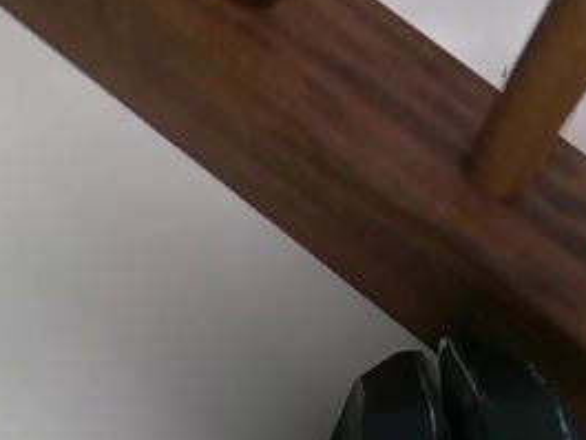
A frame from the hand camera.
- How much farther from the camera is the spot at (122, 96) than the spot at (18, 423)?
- roughly 27 mm
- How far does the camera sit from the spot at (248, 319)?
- roughly 110 mm
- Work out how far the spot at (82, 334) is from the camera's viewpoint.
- roughly 105 mm
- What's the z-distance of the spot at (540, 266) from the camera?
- roughly 92 mm
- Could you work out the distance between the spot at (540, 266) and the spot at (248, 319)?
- roughly 37 mm
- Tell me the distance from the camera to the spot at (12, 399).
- roughly 100 mm
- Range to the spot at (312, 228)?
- roughly 112 mm
